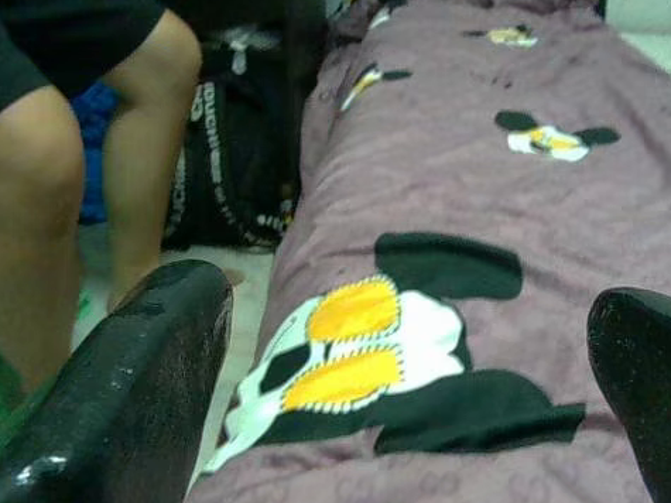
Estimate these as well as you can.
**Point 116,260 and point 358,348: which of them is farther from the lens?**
point 116,260

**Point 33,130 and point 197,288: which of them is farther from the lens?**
point 33,130

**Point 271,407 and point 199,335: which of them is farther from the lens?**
point 271,407

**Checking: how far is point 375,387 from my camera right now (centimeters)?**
~30.8 cm

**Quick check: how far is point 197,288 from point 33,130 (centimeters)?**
~53.0 cm

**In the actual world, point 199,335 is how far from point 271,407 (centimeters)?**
~24.8 cm

